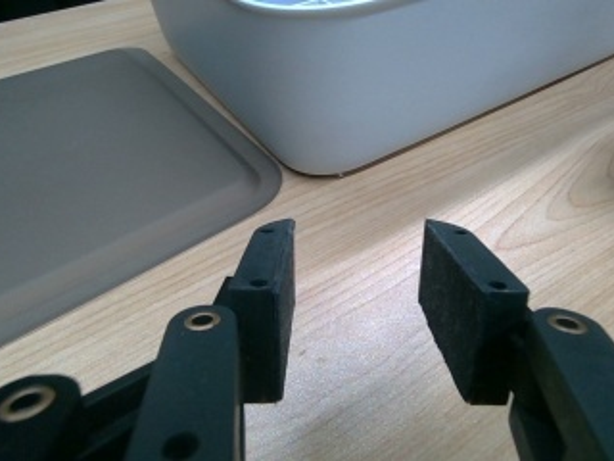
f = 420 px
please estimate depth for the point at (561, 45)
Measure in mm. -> 224 mm.
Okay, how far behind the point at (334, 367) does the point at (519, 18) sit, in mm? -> 57 mm farther.
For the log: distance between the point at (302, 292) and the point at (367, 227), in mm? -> About 43 mm apart.
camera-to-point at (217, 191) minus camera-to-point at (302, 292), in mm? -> About 45 mm.
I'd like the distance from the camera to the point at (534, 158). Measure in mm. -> About 202 mm.
